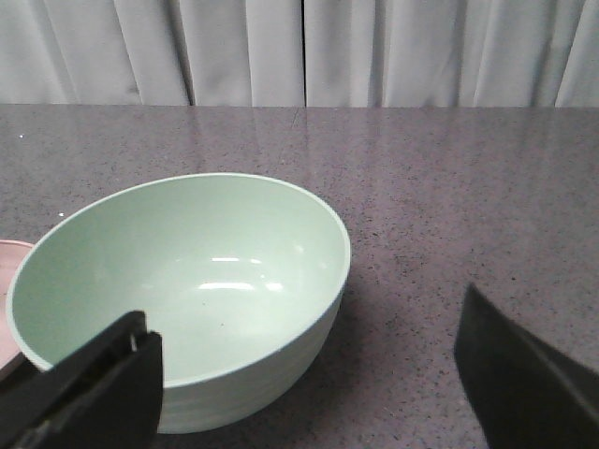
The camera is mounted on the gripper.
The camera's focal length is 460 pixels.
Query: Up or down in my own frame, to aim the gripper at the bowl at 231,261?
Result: down
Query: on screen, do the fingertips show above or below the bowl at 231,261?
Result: below
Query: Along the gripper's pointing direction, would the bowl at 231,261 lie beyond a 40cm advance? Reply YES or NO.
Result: NO
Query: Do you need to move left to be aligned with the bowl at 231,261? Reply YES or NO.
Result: YES
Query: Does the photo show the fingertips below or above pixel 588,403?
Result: above
